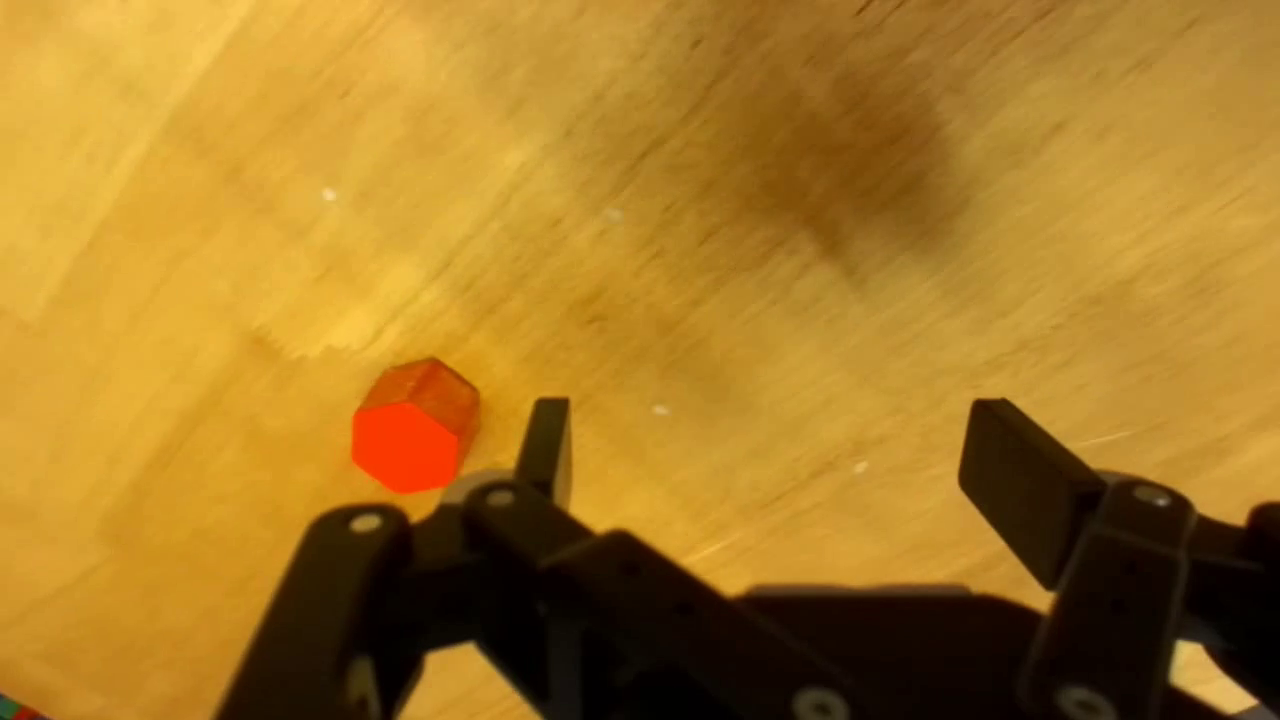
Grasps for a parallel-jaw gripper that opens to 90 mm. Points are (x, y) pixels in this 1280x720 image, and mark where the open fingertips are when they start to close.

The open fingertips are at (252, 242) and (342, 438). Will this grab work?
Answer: No

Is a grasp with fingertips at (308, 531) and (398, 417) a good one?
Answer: No

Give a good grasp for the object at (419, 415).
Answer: [[345, 370], [501, 452]]

